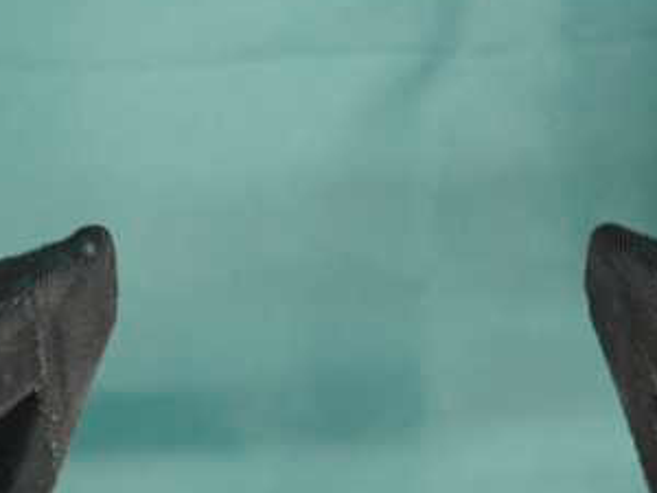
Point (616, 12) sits 0.437 meters from the camera.
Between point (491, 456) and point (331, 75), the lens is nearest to point (331, 75).
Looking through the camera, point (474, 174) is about 0.468 meters away.
